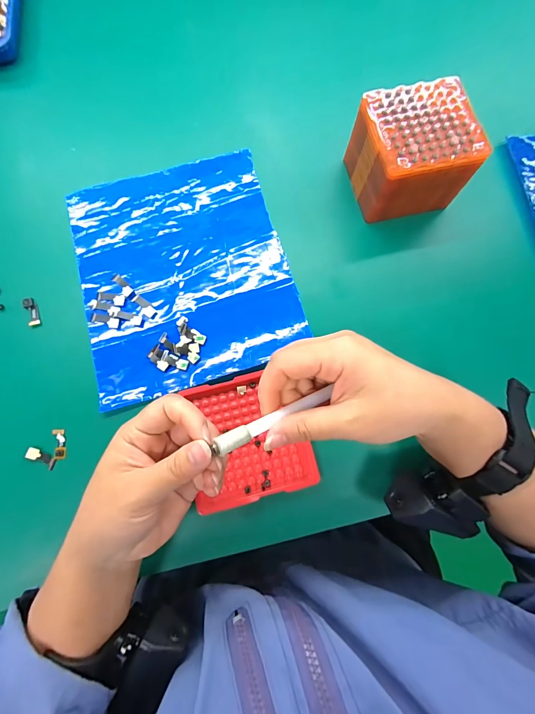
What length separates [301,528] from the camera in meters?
0.266

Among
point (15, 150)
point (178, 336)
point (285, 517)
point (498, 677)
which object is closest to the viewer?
point (498, 677)

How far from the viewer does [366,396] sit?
18.3 cm

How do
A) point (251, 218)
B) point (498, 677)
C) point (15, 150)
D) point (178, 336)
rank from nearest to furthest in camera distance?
point (498, 677) < point (178, 336) < point (251, 218) < point (15, 150)

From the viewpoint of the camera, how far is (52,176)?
1.232 feet

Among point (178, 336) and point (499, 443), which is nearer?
point (499, 443)

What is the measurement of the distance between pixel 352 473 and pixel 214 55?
549 millimetres

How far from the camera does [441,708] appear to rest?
6.37 inches

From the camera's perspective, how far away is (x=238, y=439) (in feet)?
0.619

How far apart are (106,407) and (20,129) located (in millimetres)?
347

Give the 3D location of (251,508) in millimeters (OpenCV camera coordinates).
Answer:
(-13, 125, 269)

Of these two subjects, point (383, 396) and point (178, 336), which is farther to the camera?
point (178, 336)

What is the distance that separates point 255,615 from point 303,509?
77 millimetres

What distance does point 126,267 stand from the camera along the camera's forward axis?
1.038 feet

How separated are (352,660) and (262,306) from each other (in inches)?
10.16

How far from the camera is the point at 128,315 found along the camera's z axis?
1.002 ft

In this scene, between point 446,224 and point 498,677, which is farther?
point 446,224

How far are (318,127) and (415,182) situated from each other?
8.80 inches

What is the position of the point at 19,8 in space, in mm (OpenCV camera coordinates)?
(-287, -403, 378)

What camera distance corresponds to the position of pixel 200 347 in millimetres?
297

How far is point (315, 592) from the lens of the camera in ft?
0.774

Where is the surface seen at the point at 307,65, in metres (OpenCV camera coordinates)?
(0.057, -0.410, 0.461)

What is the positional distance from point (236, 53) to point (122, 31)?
0.144 meters
